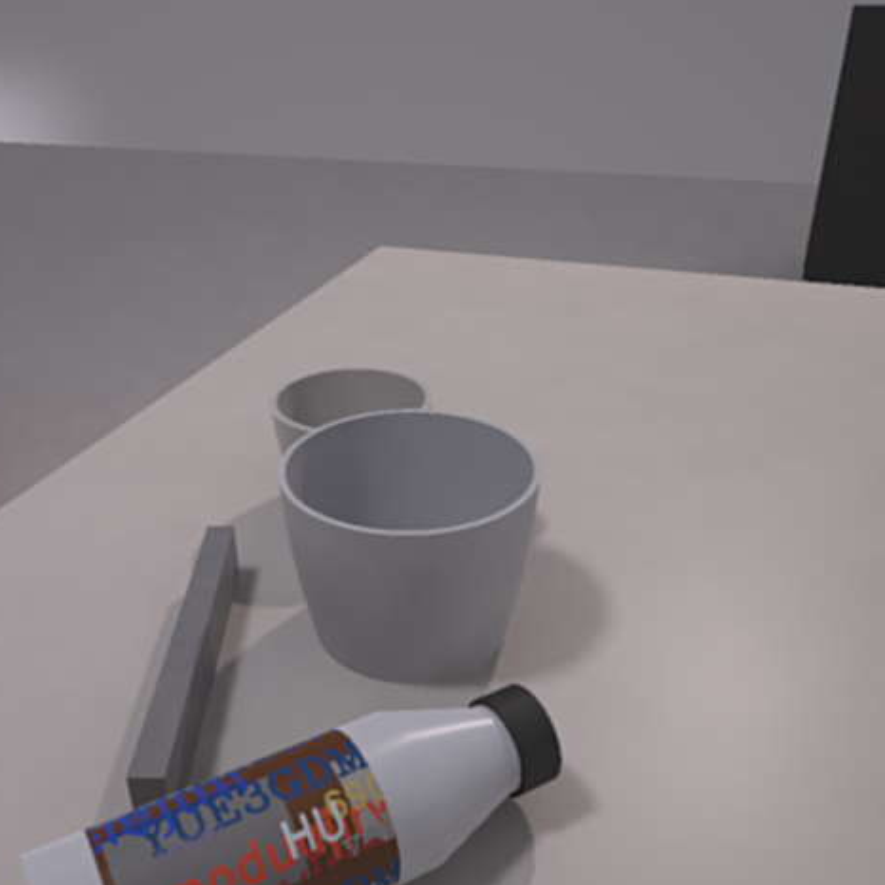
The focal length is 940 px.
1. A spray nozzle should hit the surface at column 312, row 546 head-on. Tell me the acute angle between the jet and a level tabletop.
5 deg
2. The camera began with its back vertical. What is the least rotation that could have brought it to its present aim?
27 deg
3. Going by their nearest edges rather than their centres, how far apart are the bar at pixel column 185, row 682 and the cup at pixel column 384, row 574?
3.0 cm
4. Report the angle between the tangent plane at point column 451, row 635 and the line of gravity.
10 deg
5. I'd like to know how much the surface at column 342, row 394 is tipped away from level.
82 deg
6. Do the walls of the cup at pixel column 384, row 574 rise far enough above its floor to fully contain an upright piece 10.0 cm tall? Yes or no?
no
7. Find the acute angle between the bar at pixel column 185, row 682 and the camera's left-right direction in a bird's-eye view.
87 deg
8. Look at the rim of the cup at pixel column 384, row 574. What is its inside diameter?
8.8 cm
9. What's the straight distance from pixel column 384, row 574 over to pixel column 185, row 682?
7.3 cm
